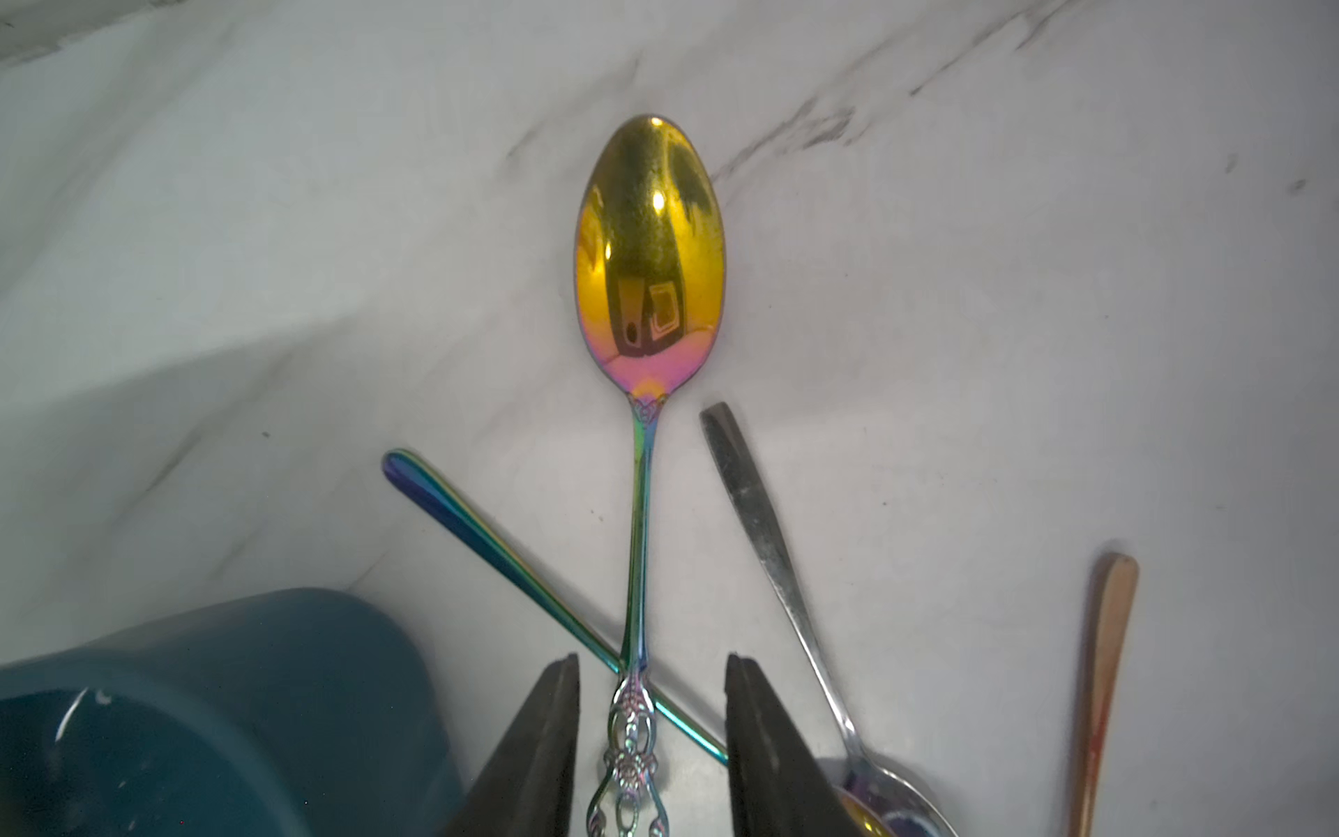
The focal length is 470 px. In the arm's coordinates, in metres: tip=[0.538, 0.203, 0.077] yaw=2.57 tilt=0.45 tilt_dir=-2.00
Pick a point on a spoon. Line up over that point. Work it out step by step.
Spoon: pixel (648, 228)
Going straight down, the gripper lands at: (664, 585)
Gap right in the image ≈ -0.003 m
Gap up in the image ≈ 0.094 m
Image right, in the arm's axes = (cos(yaw), sin(yaw)) = (cos(2.57), sin(2.57)) = (-0.841, 0.541)
Image up, in the arm's axes = (-sin(yaw), cos(yaw)) = (-0.541, -0.841)
Move = gap right × image right + gap up × image up = -0.003 × (-0.841, 0.541) + 0.094 × (-0.541, -0.841) = (-0.048, -0.081) m
Target = tip + move = (0.538, 0.203) + (-0.048, -0.081) = (0.490, 0.122) m
Length of the move = √((-0.048)² + (-0.081)²) = 0.094 m
Lined up before moving (within 0.02 m)? 0.094 ≥ 0.02, so no
